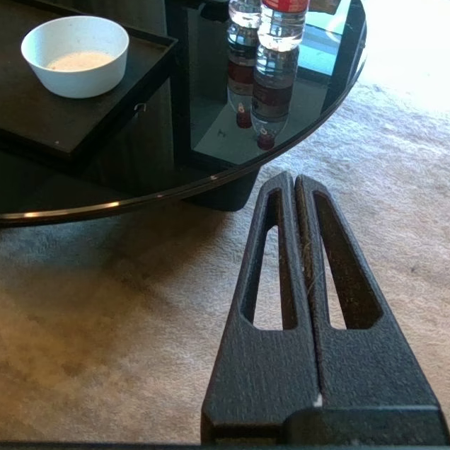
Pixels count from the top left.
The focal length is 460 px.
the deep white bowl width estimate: 11.9 cm
